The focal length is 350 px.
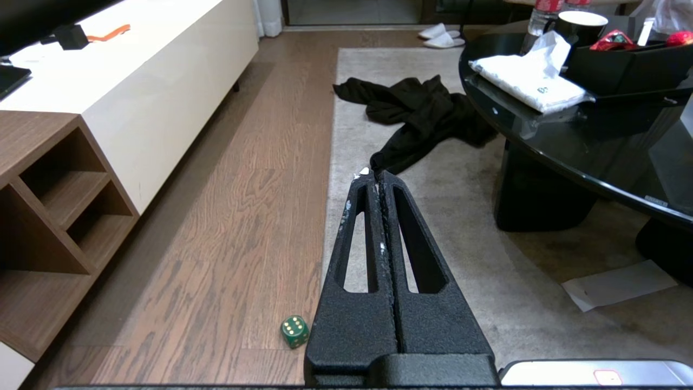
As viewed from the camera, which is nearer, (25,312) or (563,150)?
(563,150)

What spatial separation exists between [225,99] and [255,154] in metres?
0.46

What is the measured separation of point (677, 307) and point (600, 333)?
0.21 metres

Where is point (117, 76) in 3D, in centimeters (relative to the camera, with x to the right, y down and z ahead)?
(-49.5, -28.1, 79.2)

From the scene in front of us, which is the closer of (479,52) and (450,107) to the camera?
(479,52)

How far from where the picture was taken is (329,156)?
124.0 cm

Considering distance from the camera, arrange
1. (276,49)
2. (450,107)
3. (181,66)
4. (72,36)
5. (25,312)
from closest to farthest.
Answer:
(25,312) < (72,36) < (181,66) < (450,107) < (276,49)

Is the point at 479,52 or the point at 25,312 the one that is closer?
the point at 25,312

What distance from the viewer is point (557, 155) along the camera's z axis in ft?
1.75

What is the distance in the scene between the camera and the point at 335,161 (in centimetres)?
121.7

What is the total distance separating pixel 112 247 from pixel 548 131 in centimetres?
91.7

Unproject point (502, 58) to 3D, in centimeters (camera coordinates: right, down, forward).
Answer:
(33.8, -29.6, 72.3)

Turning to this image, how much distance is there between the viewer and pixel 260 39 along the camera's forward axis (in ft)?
6.88

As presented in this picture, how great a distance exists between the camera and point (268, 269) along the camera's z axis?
89.8 cm

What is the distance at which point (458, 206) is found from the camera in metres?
1.04

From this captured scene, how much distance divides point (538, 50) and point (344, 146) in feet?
2.34

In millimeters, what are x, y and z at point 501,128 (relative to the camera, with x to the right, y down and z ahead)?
(277, -126, 601)

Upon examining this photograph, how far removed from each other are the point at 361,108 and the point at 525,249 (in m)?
0.87

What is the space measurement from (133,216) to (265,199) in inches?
13.97

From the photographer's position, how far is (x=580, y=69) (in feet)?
2.24

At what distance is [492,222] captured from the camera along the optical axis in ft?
3.24

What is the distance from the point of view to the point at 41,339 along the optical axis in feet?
2.14

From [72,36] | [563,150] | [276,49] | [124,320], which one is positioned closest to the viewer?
[563,150]
